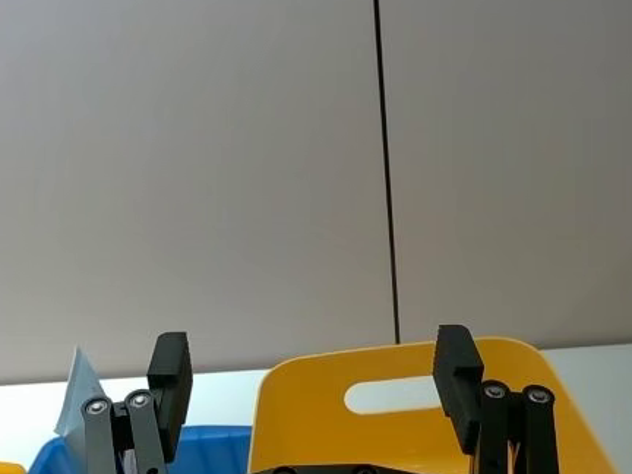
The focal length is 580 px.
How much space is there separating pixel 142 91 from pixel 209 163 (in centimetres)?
7.8

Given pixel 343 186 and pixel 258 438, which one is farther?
pixel 343 186

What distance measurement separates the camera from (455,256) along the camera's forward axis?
52.7 cm

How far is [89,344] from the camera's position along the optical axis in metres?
0.573

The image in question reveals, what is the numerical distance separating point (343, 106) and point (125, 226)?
221mm

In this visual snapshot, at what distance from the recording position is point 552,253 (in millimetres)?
526

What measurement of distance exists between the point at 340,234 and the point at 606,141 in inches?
9.07

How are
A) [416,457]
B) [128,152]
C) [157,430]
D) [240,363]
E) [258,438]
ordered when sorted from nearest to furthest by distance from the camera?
[157,430]
[258,438]
[416,457]
[128,152]
[240,363]

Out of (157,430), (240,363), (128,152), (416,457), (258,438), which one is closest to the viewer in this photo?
(157,430)

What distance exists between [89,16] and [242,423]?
0.365 metres

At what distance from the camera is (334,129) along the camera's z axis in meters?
0.479

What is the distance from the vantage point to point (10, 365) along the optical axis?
1.899ft

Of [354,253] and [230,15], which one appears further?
[354,253]

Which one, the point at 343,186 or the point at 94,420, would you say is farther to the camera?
the point at 343,186

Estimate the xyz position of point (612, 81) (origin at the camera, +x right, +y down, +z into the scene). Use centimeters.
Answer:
(22.9, -12.0, 46.4)

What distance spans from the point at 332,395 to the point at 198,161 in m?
0.232

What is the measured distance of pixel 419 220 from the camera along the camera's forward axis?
51.2 cm

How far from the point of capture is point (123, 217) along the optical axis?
513 millimetres

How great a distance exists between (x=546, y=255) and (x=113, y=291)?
1.329 feet

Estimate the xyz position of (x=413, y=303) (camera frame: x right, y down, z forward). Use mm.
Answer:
(92, 64, 548)

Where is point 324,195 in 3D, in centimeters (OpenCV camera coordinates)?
(0.6, -3.5, 50.3)

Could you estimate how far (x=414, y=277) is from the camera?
0.535 m

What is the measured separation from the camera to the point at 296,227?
1.694 feet
